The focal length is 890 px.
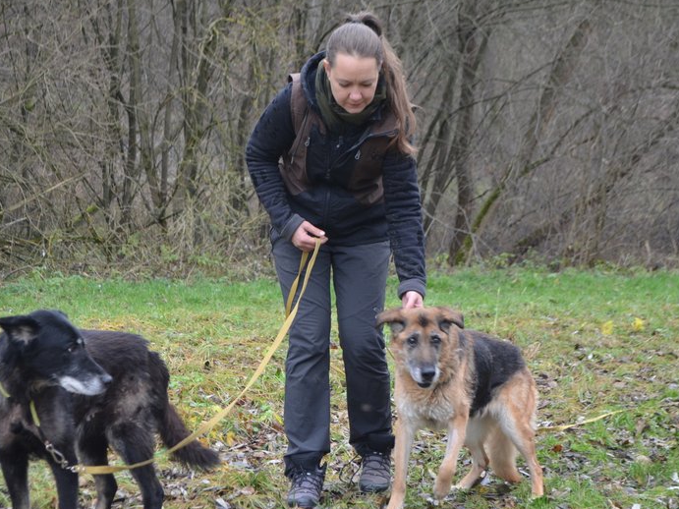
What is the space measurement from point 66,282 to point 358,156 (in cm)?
1024

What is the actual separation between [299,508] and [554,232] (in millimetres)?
15210

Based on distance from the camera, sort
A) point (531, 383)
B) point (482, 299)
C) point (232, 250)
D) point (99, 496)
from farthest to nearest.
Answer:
point (232, 250), point (482, 299), point (531, 383), point (99, 496)

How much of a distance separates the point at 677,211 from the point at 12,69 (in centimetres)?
1389

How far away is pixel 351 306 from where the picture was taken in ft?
16.9

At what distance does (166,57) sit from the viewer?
1767 cm

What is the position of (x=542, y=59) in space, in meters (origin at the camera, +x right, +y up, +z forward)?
(4.27, 4.10, 19.06)

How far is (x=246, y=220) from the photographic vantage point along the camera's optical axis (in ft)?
53.6

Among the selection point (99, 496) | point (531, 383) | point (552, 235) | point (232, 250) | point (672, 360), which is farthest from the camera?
point (552, 235)

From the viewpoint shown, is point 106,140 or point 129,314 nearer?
point 129,314

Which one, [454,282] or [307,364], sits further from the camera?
[454,282]

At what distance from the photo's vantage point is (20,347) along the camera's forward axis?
4.15 m

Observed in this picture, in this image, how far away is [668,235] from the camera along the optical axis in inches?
780

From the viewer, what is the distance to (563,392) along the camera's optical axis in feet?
26.8

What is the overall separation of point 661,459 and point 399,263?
250 centimetres

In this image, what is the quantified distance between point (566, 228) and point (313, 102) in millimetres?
14849

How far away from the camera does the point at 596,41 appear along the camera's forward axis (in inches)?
715

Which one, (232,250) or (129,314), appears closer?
(129,314)

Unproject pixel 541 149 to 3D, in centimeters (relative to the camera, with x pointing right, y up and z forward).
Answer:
(428, 221, 1915)

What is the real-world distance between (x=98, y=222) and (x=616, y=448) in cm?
1218

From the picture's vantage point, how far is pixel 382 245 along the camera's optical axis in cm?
523

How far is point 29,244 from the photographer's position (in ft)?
50.2

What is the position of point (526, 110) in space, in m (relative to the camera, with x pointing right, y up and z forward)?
(4.02, 3.10, 19.49)
